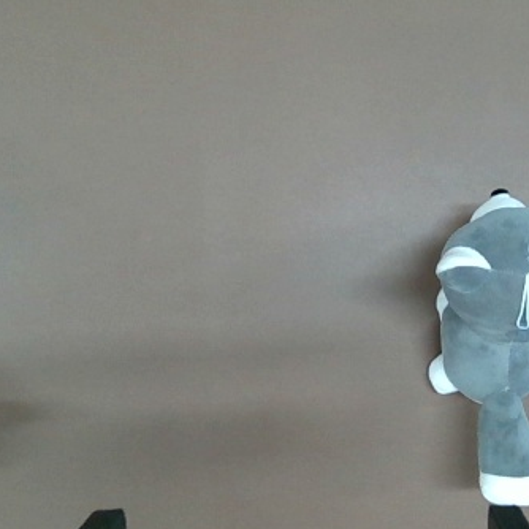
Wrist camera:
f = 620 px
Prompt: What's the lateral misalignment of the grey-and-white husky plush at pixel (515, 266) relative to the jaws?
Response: Right 141 millimeters.

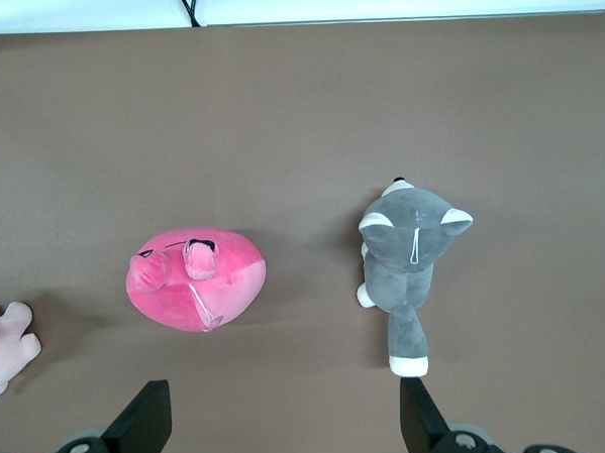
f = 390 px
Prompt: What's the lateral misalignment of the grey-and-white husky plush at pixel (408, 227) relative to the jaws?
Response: Right 132 millimeters.

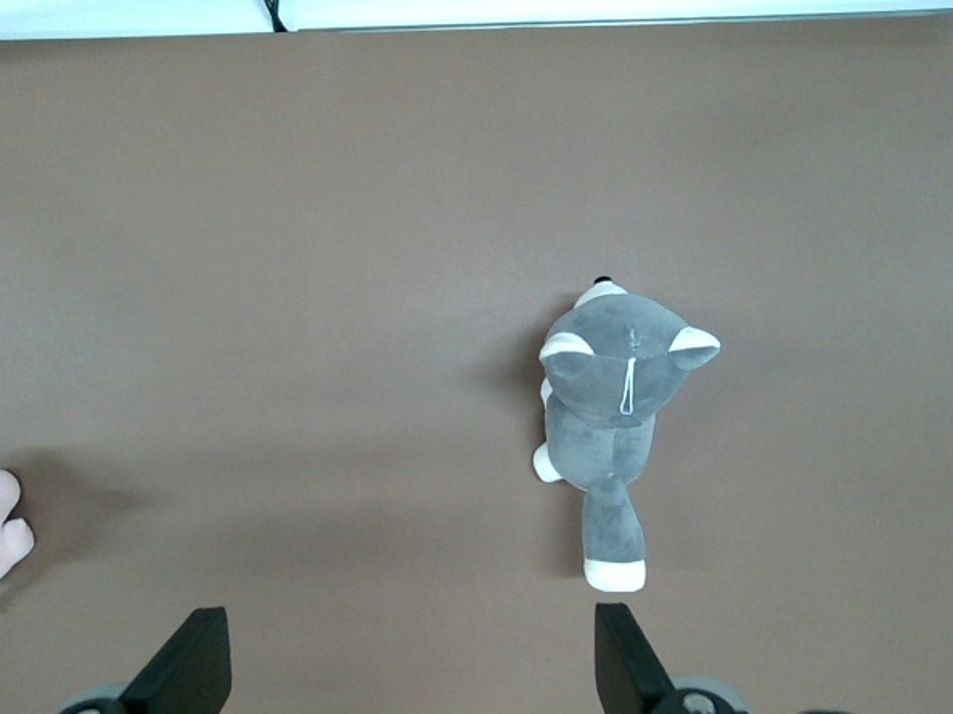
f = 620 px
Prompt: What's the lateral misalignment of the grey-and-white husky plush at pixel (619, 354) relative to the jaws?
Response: Right 142 millimeters.

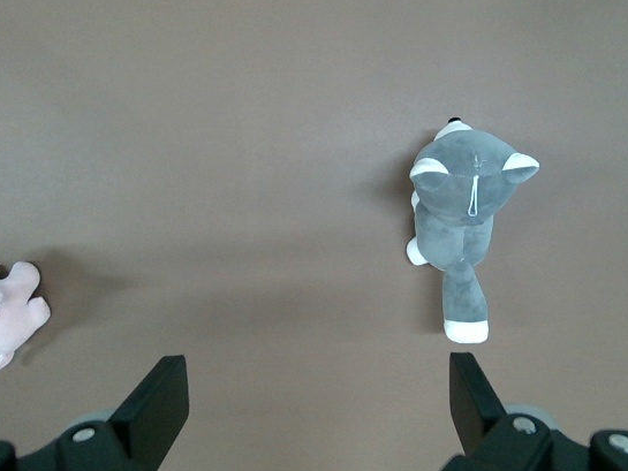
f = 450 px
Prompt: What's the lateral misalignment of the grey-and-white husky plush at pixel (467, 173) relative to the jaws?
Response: Right 142 millimeters.

